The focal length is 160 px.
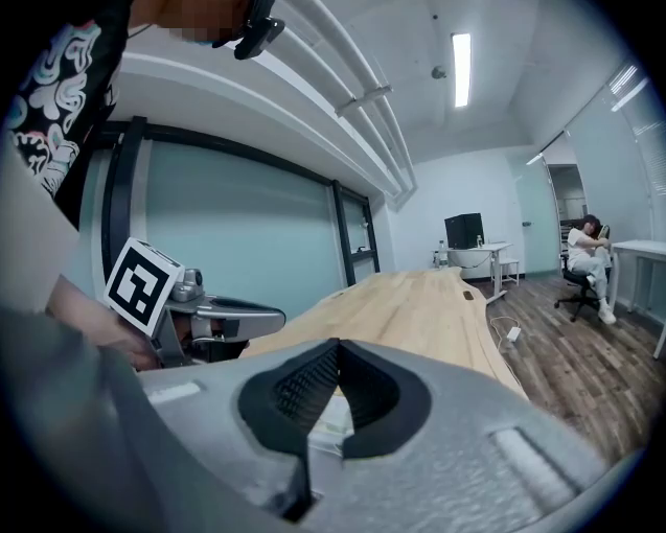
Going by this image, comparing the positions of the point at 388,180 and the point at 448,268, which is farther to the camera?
the point at 388,180

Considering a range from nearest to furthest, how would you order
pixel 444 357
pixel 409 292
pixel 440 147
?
pixel 444 357, pixel 409 292, pixel 440 147

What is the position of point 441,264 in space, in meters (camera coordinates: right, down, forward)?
(0.862, -0.008, 1.106)

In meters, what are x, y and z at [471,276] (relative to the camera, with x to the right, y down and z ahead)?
(2.650, 0.208, 2.457)

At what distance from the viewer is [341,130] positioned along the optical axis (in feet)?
3.624

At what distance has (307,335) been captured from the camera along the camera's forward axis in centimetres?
50.8

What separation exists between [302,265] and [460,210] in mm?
3250

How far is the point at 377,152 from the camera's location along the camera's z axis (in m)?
1.538

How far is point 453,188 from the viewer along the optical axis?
100.35 inches

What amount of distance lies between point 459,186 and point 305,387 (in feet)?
12.816

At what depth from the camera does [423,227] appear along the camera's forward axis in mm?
2981

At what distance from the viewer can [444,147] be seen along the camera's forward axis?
2463 millimetres

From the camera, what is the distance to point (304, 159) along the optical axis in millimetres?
1168

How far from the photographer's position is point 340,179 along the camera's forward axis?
1.684m

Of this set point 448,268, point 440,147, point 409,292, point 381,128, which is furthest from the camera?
point 440,147

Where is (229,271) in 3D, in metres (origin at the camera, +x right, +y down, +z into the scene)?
(-0.607, 0.030, 0.835)

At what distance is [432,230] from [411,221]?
0.486 m

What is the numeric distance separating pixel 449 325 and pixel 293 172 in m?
1.507

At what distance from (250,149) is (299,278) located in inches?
40.50

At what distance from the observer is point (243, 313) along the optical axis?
0.150m

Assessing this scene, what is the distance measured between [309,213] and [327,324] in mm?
1142

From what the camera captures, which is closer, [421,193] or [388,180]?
[388,180]

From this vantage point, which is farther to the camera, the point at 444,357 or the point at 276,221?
the point at 276,221
